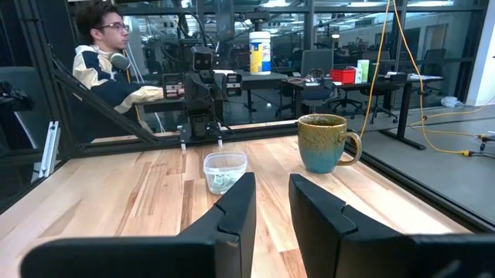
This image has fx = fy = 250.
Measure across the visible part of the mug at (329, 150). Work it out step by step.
Physical size ≈ 12.7 cm
Edges: (329, 114), (329, 171)
Size in pixels = 171 - 114 = 57 px
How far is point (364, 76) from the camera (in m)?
2.541
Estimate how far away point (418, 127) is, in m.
3.442
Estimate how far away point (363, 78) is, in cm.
254.6
